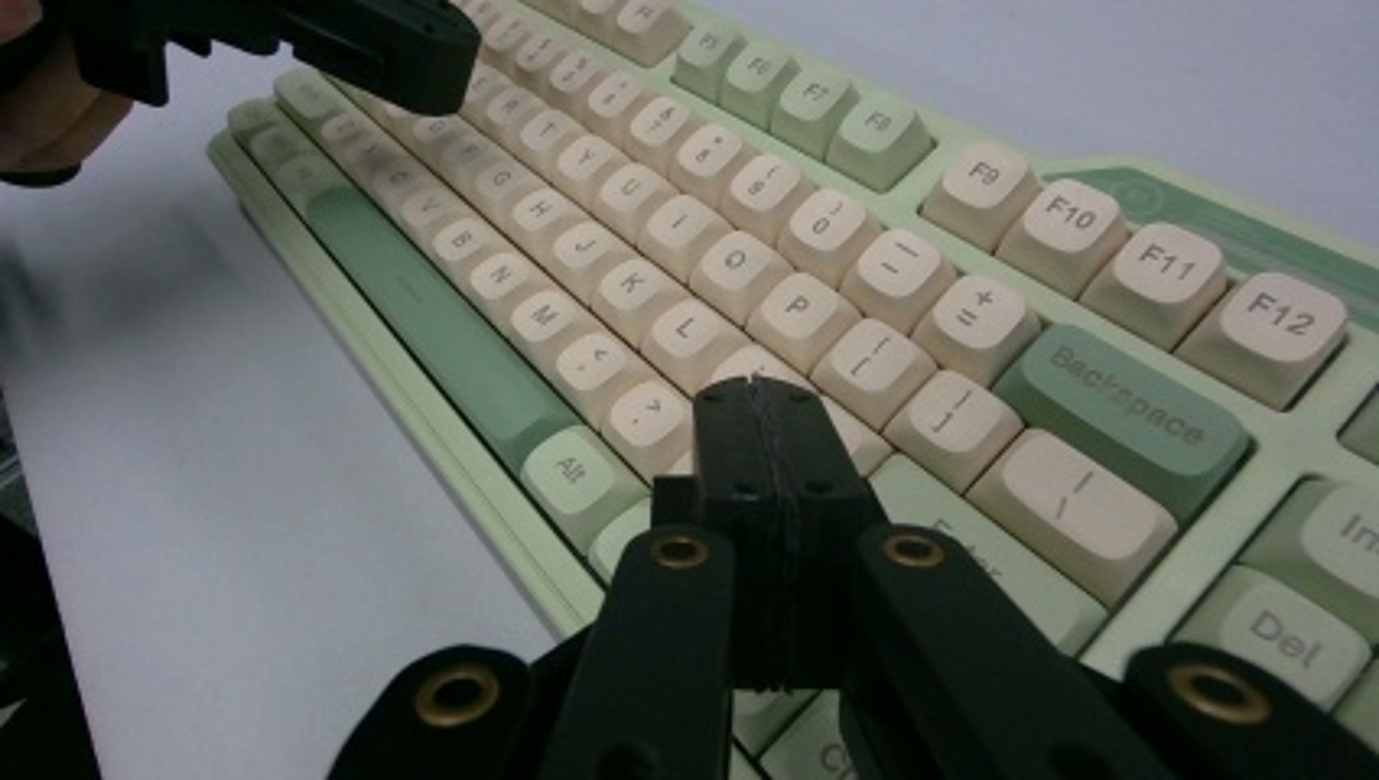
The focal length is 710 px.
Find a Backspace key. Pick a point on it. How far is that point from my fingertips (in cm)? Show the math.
Where the fingertips would meet: pixel (744, 430), depth ≈ 11.2 cm
Backspace key: pixel (1120, 404), depth ≈ 11.7 cm
Ahead = object depth − fingertip depth = 11.7 − 11.2 = 0.5 cm
Right of the fingertips ≈ 6.3 cm
Down from the fingertips ≈ -0.4 cm
Straight-line distance = √(ahead² + right² + down²) = √(0.5² + 6.3² + (-0.4)²) = 6.3 cm
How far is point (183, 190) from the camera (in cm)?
27.1
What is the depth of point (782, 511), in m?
0.069
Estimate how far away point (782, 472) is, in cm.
7.3
